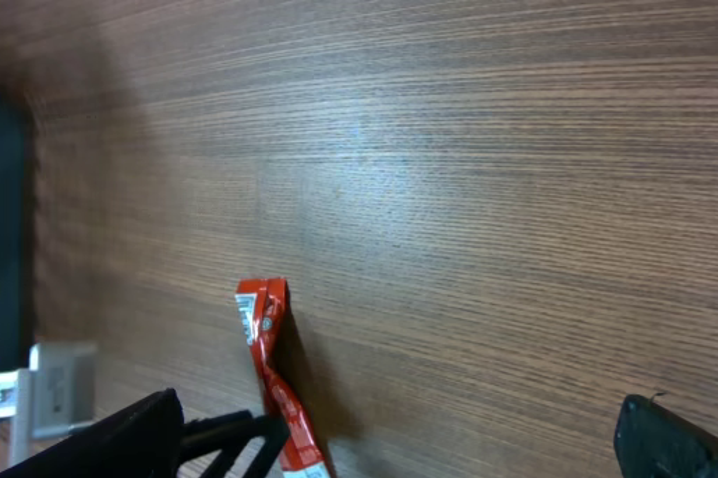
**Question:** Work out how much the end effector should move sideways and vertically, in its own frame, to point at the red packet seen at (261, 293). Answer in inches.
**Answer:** left: 3.4 and down: 2.8

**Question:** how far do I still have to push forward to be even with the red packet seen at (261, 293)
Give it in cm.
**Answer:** 17.4

